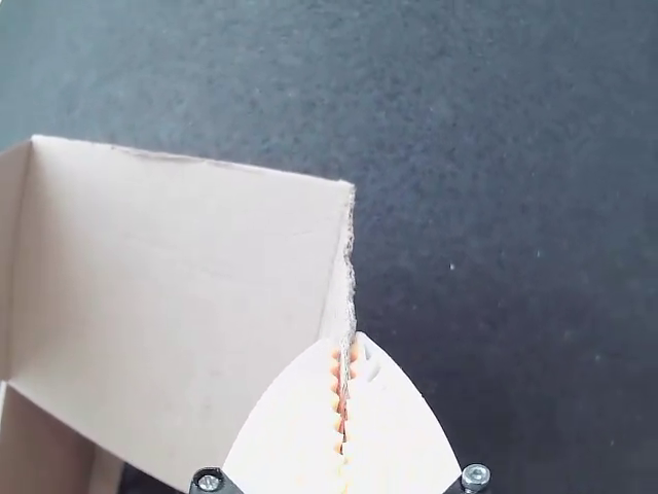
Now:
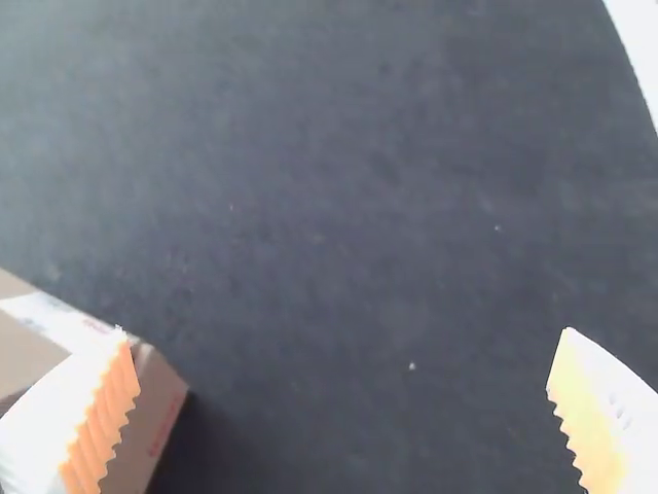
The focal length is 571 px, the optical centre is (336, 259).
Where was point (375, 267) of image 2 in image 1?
[633, 385]
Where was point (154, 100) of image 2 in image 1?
[339, 67]
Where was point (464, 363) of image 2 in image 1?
out of view
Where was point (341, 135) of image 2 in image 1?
[609, 160]
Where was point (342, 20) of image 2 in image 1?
out of view
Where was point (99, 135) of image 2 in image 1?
[257, 117]
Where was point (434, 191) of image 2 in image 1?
out of view
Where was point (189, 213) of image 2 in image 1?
[390, 268]
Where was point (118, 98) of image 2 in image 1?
[285, 59]
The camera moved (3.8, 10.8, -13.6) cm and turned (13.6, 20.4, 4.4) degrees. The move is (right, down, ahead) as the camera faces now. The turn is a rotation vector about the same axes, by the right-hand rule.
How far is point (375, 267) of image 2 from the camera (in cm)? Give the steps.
Same point in image 1: (633, 385)
Lens distortion: too large to triangulate
Depth ≈ 39.1 cm
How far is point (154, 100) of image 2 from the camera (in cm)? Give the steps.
Same point in image 1: (339, 67)
Lens distortion: too large to triangulate
Depth ≈ 46.8 cm
